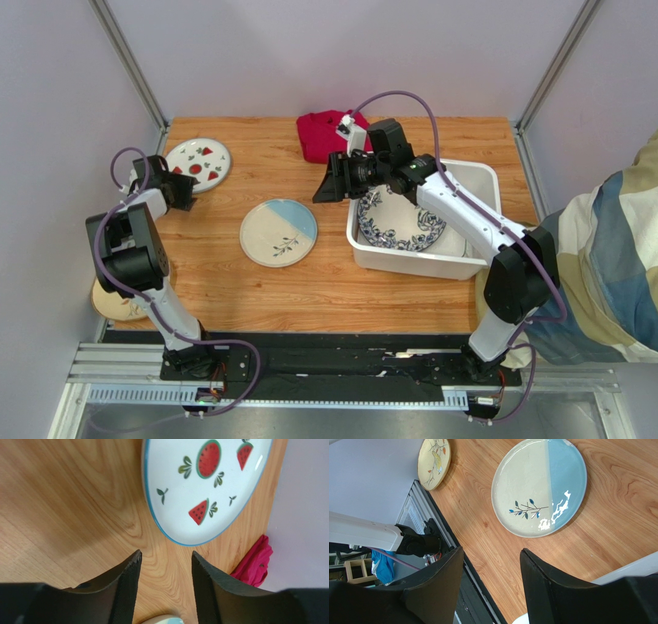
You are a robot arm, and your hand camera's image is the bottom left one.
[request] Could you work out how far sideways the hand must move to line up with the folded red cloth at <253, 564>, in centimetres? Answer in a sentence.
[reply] Centering the tool tip on the folded red cloth at <253, 564> calls for a sideways translation of 22.2 centimetres right.
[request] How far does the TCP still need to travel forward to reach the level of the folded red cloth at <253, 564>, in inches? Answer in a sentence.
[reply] Moving straight along its axis, the tool tip reaches the level of the folded red cloth at <253, 564> after 5.2 inches.
